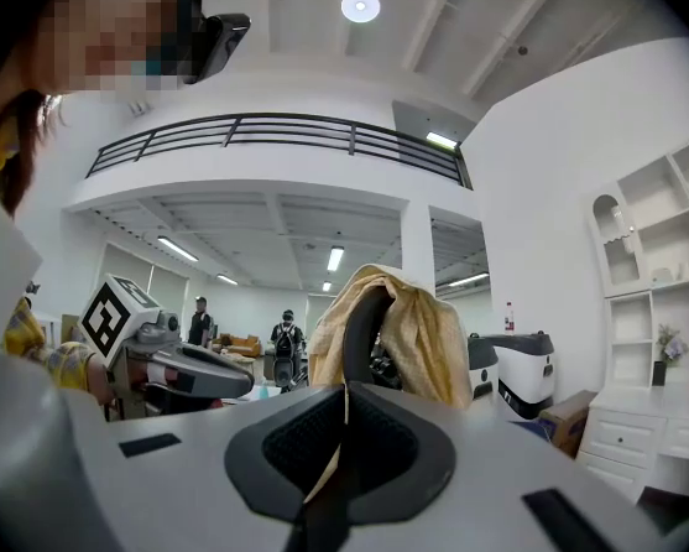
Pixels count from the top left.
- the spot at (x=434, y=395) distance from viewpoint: 17cm
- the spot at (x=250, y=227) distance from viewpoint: 295cm
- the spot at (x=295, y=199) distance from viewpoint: 230cm
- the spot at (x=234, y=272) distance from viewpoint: 504cm
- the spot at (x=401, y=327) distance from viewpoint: 21cm
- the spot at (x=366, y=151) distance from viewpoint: 213cm
